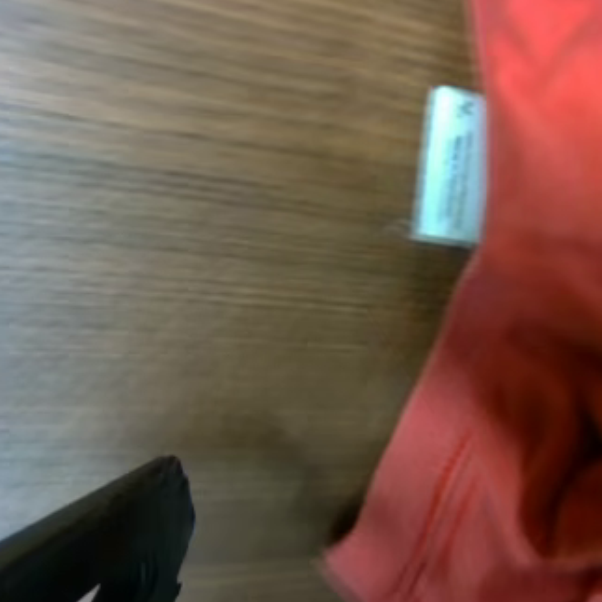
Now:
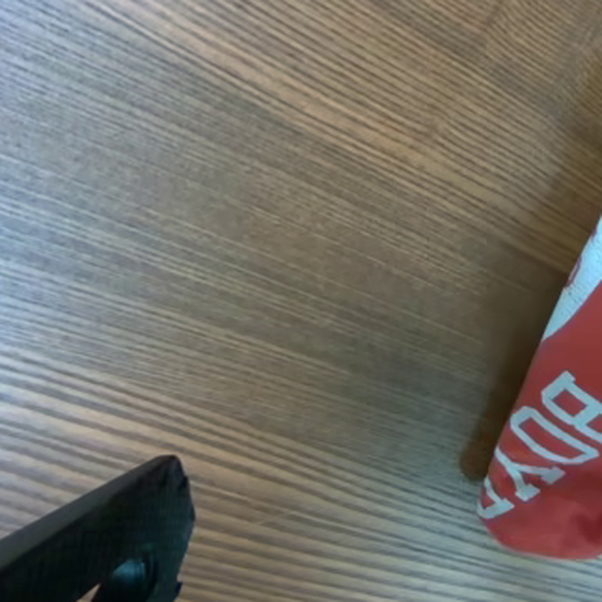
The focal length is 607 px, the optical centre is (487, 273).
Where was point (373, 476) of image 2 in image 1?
out of view
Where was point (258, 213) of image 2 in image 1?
[72, 345]
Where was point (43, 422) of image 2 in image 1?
out of view
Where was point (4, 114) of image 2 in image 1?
out of view
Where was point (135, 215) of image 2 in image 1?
out of view
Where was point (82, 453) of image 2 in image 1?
out of view
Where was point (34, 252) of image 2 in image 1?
out of view
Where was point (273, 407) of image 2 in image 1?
out of view
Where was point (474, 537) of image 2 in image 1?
out of view
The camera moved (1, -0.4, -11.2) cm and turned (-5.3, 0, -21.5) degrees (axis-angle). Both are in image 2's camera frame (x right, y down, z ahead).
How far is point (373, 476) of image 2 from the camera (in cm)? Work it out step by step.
In image 1: out of view, so can't triangulate
Depth by eye: about 27.8 cm
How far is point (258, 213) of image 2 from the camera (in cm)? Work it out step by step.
In image 1: (72, 345)
Lens distortion: small
Without the rotation = (72, 345) rotated by (5.3, 0, 21.5) degrees = (83, 132)
Disparity in x = 83 - 258 = -175 px
Pixels from centre = 83 - 487 = -404 px
Depth = (focal length * move right - pixels from centre * move ahead) / disparity = (607 * 1 - (-404) * (-11.2)) / (-175) = (607 - 4524.8) / (-175) = -3917.8 / (-175) = 22.4 cm
